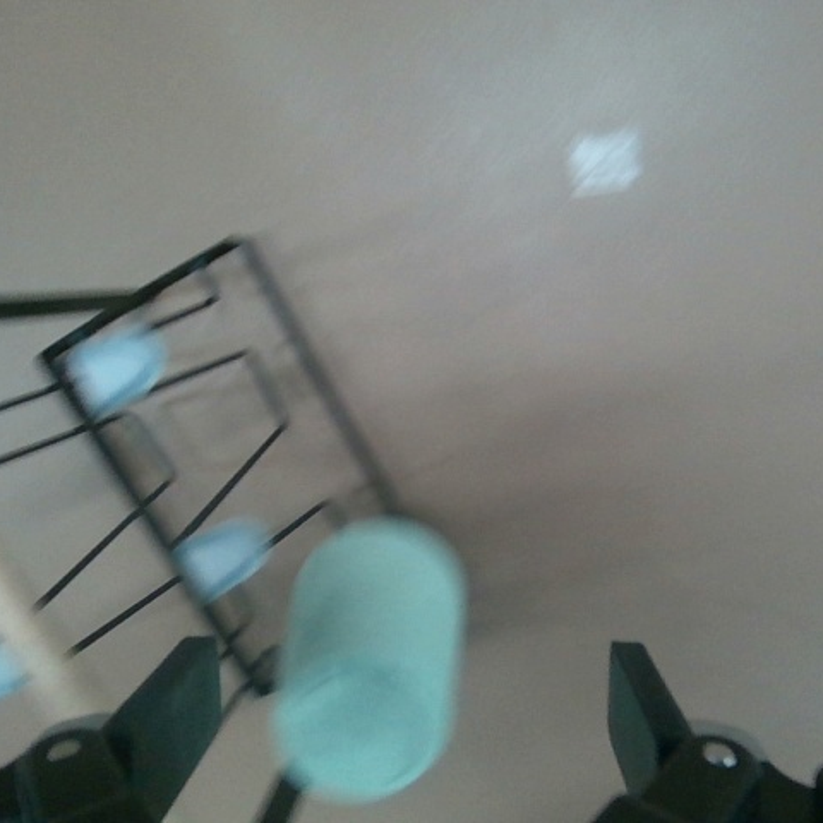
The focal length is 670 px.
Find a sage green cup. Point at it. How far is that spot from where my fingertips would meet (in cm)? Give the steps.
Where the fingertips would meet: at (420, 655), depth ≈ 16.4 cm
Sage green cup: at (369, 683), depth ≈ 23.1 cm
Forward = object depth − fingertip depth = 23.1 − 16.4 = 6.7 cm
Right of the fingertips ≈ -2.2 cm
Down from the fingertips ≈ 3.4 cm
Total distance = √(forward² + right² + down²) = √(6.7² + (-2.2)² + 3.4²) = 7.8 cm
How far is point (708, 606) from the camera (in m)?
0.36
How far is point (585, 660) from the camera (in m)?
0.37
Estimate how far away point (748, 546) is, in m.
0.35
